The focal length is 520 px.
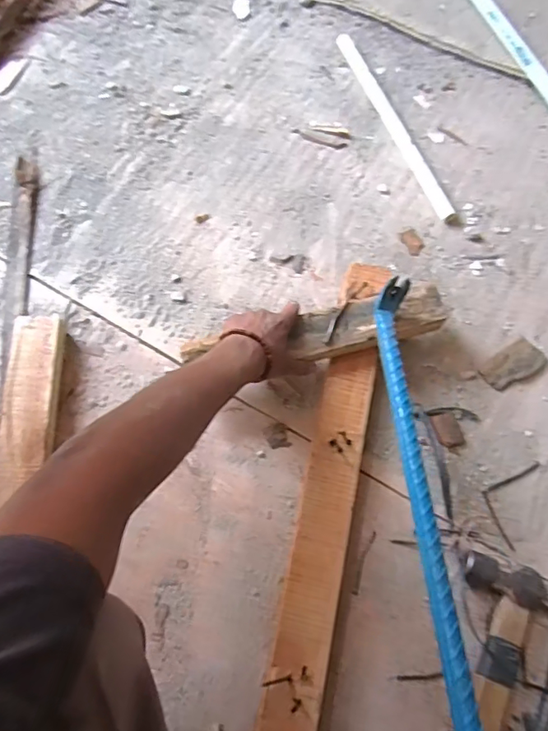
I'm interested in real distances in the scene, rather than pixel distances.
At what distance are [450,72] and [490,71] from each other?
6.8 centimetres

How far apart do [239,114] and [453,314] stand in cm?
48.1

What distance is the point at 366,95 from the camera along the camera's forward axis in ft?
2.945

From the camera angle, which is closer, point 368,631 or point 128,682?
point 128,682

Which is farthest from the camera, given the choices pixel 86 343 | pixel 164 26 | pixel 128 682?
pixel 164 26

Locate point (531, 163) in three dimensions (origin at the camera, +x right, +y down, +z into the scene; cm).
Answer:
(39.4, -31.0, 84.6)

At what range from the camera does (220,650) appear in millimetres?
563

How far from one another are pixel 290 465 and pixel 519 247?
1.533 feet

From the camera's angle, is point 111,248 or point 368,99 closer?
point 111,248

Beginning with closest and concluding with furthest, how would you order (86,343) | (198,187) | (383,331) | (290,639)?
(290,639), (383,331), (86,343), (198,187)

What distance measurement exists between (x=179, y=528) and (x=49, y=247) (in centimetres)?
46.1

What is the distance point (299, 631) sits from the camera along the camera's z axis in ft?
1.761

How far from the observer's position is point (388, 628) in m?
0.576

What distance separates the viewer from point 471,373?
0.705 metres

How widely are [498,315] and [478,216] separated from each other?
16.5 centimetres

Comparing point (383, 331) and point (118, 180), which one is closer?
point (383, 331)

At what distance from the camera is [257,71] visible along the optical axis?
3.005 ft

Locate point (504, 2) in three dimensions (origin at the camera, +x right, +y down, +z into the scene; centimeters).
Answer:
(40.1, -63.5, 97.5)

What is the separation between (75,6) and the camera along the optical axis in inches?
38.14

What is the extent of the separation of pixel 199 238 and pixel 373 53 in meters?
0.476

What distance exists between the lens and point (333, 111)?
2.917 feet

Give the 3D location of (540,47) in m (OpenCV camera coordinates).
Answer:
(0.442, -0.530, 0.930)

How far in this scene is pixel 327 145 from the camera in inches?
33.93
